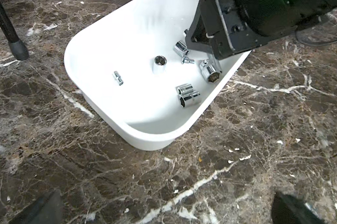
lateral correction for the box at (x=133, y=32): Left.
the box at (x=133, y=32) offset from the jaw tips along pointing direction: 26.2 cm.
